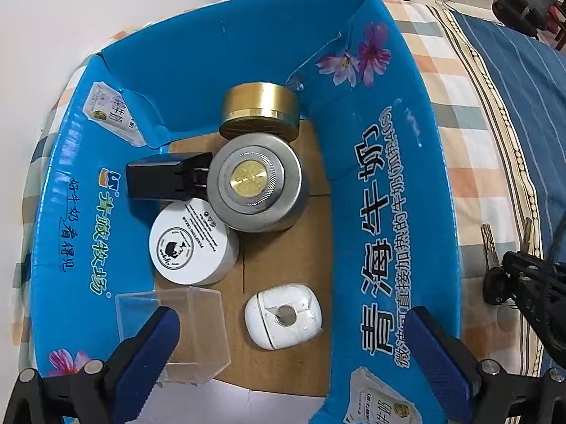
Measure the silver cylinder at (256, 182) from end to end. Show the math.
Real size ~ 6.5 cm
Edge pixels: (207, 187), (306, 178)
Apparent size = sqrt((306 - 207)**2 + (187 - 178)**2) = 99 px
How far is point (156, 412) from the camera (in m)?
0.171
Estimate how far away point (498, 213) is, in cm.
19.4
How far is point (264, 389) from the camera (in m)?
0.186
